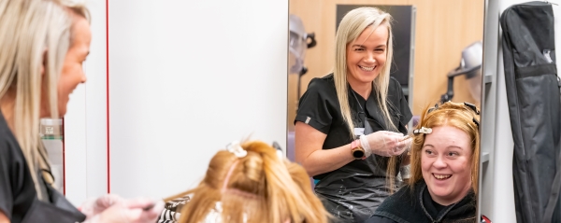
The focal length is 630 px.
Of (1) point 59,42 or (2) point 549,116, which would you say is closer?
(1) point 59,42

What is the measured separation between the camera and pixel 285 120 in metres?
2.51

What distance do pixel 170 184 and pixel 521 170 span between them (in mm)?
1392

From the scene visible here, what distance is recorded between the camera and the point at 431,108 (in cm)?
233

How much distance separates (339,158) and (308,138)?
0.46 ft

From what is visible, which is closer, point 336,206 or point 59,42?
point 59,42

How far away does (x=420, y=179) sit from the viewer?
90.7 inches

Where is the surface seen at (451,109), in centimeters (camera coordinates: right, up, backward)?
(62, 1, -229)

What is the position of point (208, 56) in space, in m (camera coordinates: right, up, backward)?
(-0.29, 0.22, -2.52)

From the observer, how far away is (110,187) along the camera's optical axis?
8.61 feet

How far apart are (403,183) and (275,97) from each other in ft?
1.97

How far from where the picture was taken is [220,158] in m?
1.38

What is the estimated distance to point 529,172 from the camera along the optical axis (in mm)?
2371

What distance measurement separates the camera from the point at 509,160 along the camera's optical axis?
245cm

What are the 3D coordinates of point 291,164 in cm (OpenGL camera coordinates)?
(2, -12, -143)

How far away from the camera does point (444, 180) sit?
2.20 m

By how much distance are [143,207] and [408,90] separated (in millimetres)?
1261

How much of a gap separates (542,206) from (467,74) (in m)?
0.57

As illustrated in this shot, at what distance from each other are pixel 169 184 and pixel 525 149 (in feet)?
4.64

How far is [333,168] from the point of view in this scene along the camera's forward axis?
93.7 inches
